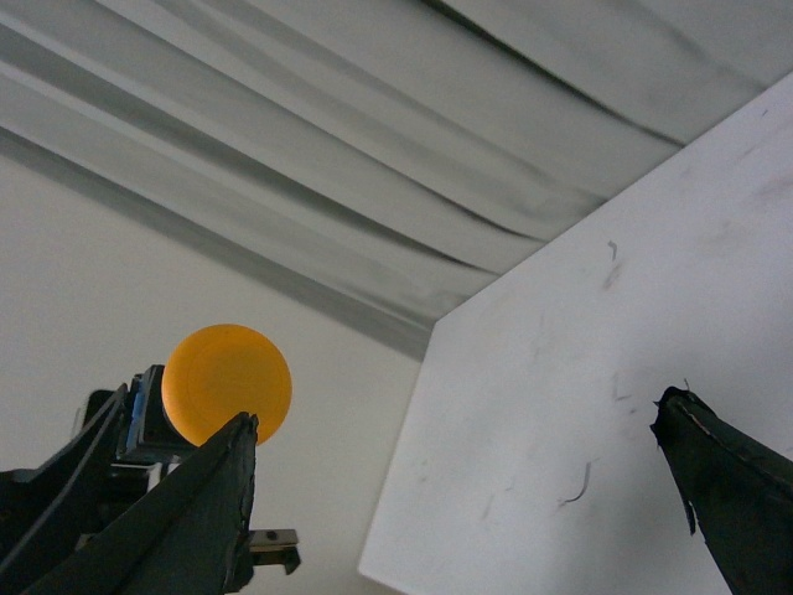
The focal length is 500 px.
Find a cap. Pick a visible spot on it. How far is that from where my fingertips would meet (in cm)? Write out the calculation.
Where the fingertips would meet: at (436, 414), depth ≈ 10.0 cm
Cap: at (226, 384), depth ≈ 14.5 cm
Forward = object depth − fingertip depth = 14.5 − 10.0 = 4.5 cm
Right of the fingertips ≈ -5.8 cm
Down from the fingertips ≈ 0.1 cm
Straight-line distance = √(forward² + right² + down²) = √(4.5² + (-5.8)² + 0.1²) = 7.3 cm
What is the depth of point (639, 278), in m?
0.490
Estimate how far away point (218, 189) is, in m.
0.742
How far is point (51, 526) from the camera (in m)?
0.182
